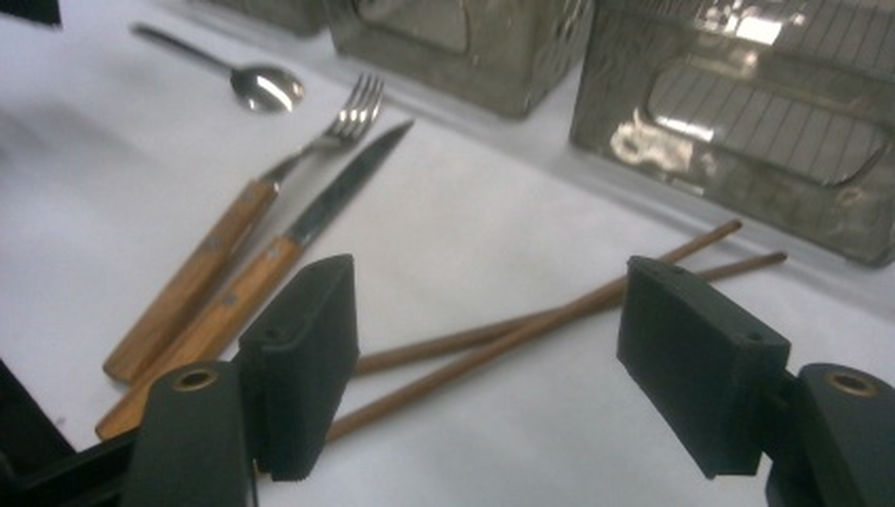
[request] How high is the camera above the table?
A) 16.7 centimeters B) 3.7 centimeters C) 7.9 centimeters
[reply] A
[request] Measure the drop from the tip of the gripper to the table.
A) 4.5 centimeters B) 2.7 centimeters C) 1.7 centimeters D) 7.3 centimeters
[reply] D
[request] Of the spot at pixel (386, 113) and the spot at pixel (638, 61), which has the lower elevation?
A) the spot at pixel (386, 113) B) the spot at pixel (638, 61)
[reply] A
